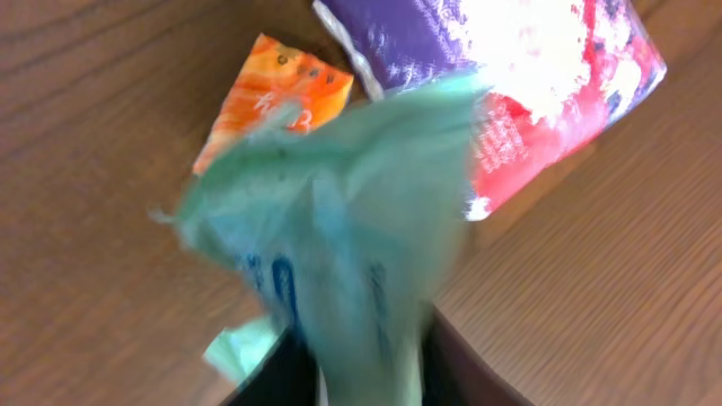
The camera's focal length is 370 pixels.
**In the direction the gripper is pointing, how far off is the orange-red packet in millimeters? Roughly is fine.**
107 mm

**In the direction the gripper is pointing, how far off is the snack bar wrapper near (570, 54) in millimeters? Roughly is fine.**
100 mm

**left or right of the gripper, the snack bar wrapper near (570, 54)?**
right

**Where is the orange-red packet left-right relative to the gripper fingers, and how far in millimeters? Roughly is fine.**
34 mm left

